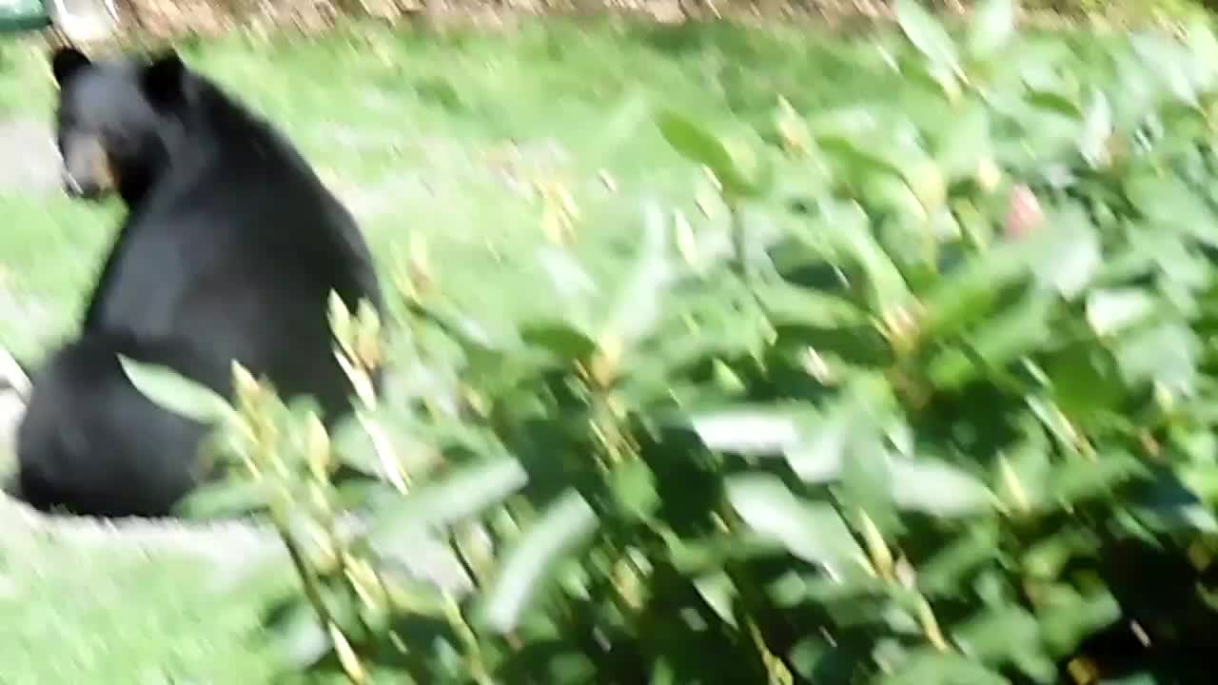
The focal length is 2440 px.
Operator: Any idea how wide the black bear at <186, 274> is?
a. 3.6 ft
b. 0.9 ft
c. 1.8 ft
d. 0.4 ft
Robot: c. 1.8 ft
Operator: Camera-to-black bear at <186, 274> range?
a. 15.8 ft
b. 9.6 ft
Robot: a. 15.8 ft
